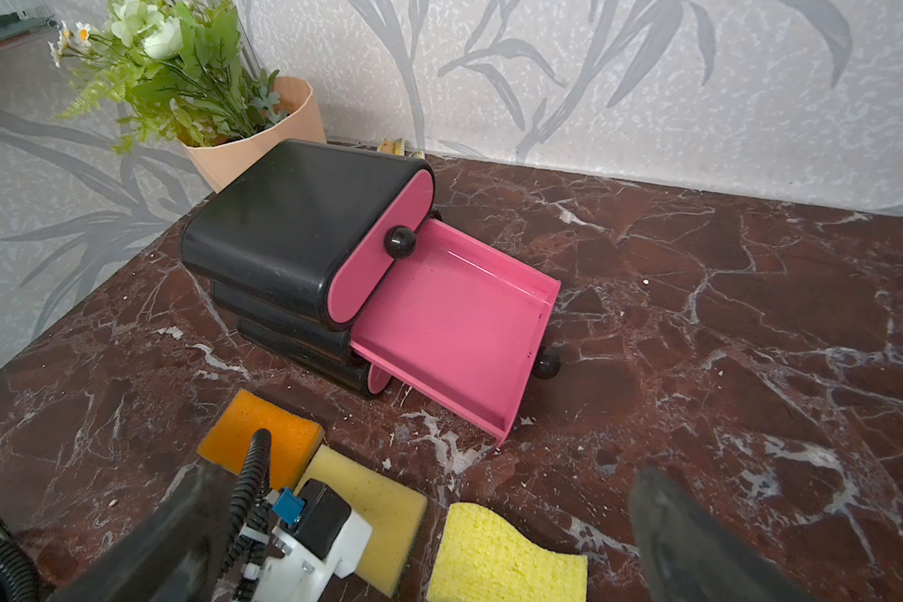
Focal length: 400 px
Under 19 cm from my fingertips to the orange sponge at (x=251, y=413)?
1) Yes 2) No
2) No
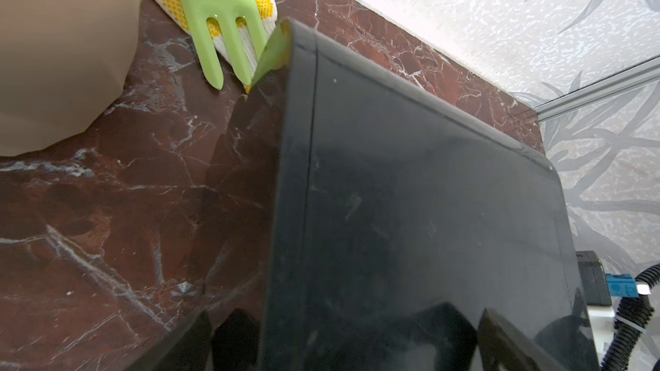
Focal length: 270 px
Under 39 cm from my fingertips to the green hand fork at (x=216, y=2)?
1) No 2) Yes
2) Yes
